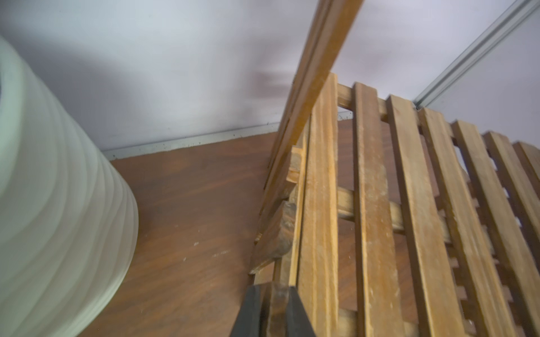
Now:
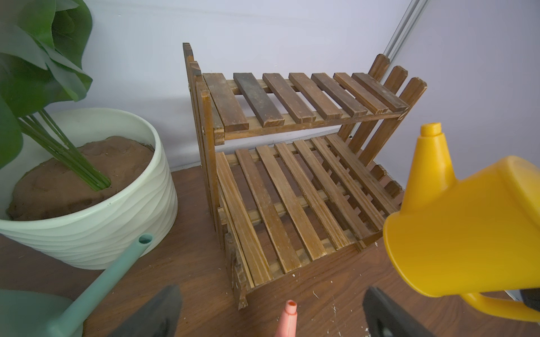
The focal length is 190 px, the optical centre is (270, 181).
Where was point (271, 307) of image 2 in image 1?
out of view
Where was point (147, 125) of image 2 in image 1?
out of view
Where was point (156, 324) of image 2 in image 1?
on the gripper
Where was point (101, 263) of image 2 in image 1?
out of view
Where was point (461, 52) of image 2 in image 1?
out of view
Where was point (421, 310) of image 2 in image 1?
out of view
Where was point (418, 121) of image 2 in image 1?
out of view
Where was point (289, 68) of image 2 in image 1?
out of view
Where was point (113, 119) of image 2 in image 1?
out of view
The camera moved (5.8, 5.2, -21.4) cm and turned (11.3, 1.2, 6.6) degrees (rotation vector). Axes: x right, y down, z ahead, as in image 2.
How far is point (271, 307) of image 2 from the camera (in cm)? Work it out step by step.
Same point in image 1: out of view, so can't triangulate
Depth ≈ 35.1 cm
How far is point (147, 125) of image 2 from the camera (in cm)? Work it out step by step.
Same point in image 1: out of view, so can't triangulate
Depth ≈ 30.6 cm
